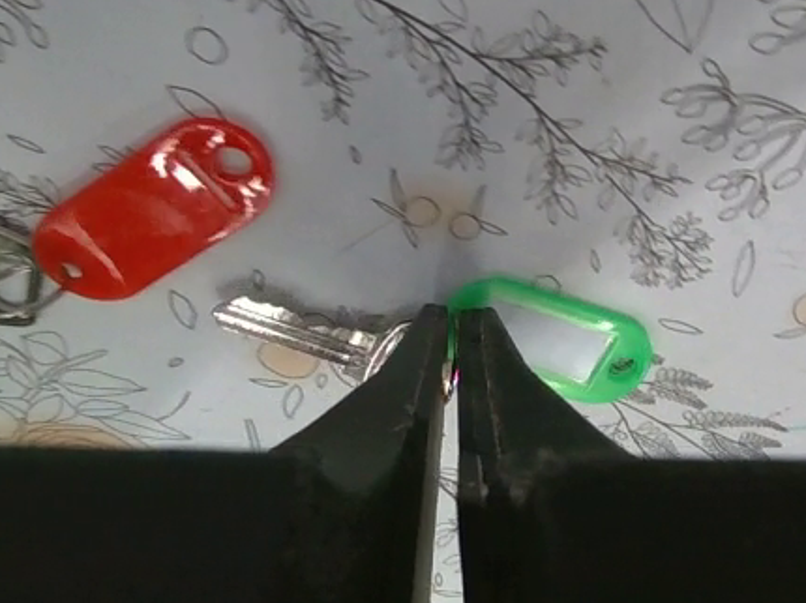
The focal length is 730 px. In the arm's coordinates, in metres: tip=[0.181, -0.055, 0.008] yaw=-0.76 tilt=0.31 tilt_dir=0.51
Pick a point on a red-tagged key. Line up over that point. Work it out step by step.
Red-tagged key: at (197, 184)
Spot straight below the gripper: (447, 310)
Gap right in the picture ≈ -0.044 m
Gap up in the picture ≈ 0.034 m
Picture right, in the arm's axes = (cos(yaw), sin(yaw)) = (cos(-0.76), sin(-0.76)) = (0.725, -0.689)
Picture up, in the arm's axes = (-sin(yaw), cos(yaw)) = (0.689, 0.725)
Move = gap right · picture right + gap up · picture up = -0.044 · (0.725, -0.689) + 0.034 · (0.689, 0.725) = (-0.008, 0.055) m
Goal = tip + move = (0.181, -0.055) + (-0.008, 0.055) = (0.173, 0.000) m
Distance to move = √((-0.008)² + 0.055²) = 0.056 m
Lined up before the move (within 0.02 m)? 0.056 ≥ 0.02, so no
